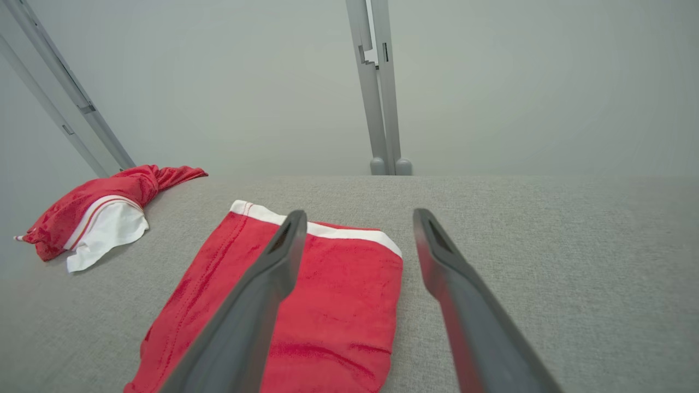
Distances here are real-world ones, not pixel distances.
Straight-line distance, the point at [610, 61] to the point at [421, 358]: 588 mm.
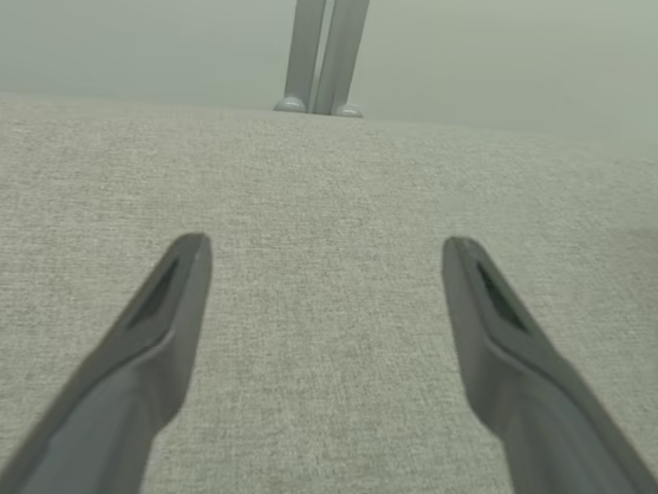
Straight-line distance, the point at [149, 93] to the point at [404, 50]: 301 mm.
